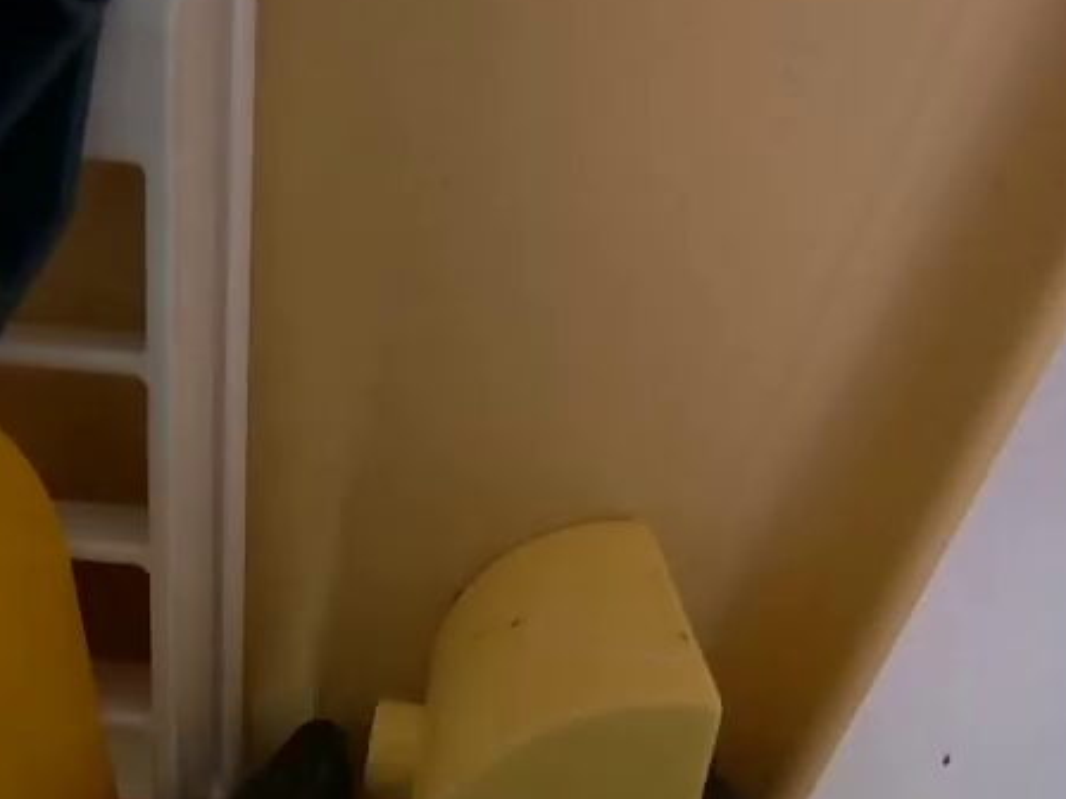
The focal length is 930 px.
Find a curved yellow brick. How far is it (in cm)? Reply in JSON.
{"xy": [574, 755], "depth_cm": 6.4}
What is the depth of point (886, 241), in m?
0.081
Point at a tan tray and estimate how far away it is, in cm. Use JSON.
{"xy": [574, 136], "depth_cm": 7.9}
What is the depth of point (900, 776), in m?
0.100
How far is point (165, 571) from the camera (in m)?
0.074
